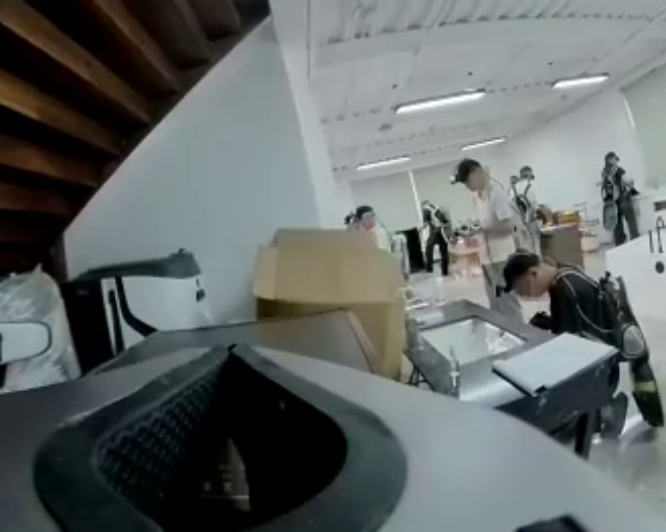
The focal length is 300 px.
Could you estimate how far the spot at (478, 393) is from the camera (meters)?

0.879 meters.

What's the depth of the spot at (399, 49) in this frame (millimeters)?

2293 millimeters.

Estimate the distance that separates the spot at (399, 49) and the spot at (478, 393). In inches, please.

101.6 inches.

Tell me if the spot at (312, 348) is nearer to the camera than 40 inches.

Yes.

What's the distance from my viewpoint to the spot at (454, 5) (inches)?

78.7 inches.

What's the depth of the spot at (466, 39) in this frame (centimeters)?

237.9 centimeters.

